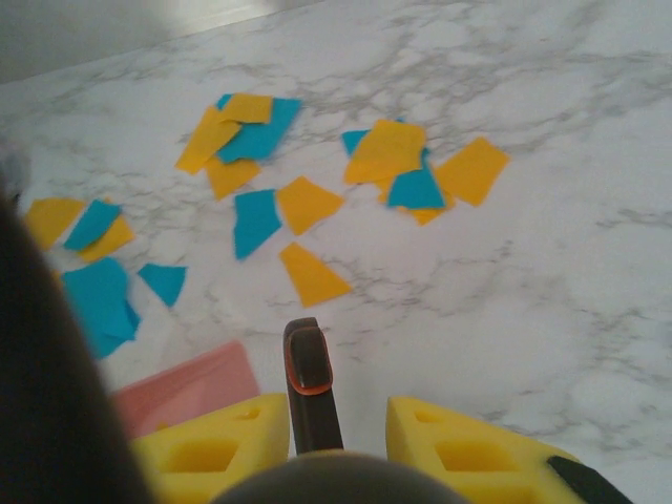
- the dustpan at (x=190, y=383) range from camera: 31.7 cm
- the brush handle at (x=310, y=390) range from camera: 15.1 cm
- the brush handle at (x=310, y=390) to the dustpan at (x=190, y=383) dist: 20.1 cm
- the point at (x=591, y=440) distance to camera: 25.0 cm
- distance camera to the point at (x=505, y=202): 32.8 cm
- depth of the point at (x=290, y=359): 15.7 cm
- the point at (x=665, y=375) depth (from camera): 25.7 cm
